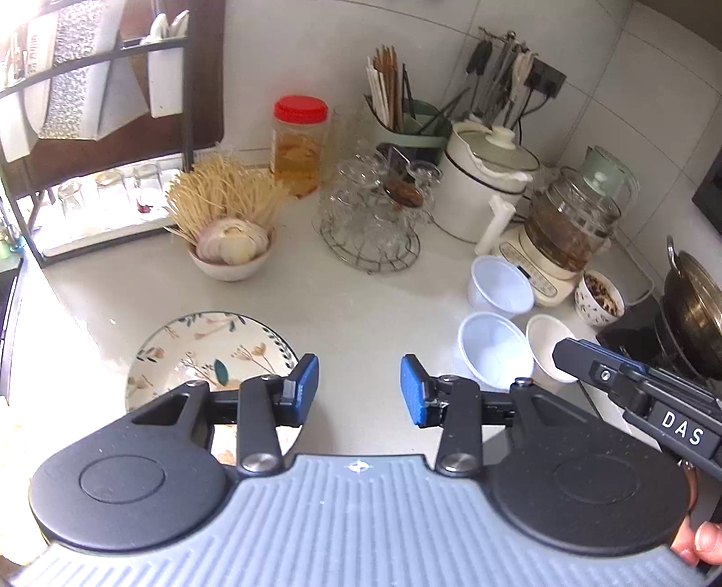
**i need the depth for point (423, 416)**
10.2 centimetres

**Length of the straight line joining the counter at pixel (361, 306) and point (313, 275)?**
8.3 centimetres

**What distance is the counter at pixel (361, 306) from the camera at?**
47.1 centimetres

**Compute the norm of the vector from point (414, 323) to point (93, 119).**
52.2 centimetres

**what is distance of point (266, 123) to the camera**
56.2 centimetres

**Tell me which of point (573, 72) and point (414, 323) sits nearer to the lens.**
point (414, 323)

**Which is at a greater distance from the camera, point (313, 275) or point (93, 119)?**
point (313, 275)

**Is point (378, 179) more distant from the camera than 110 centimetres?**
no

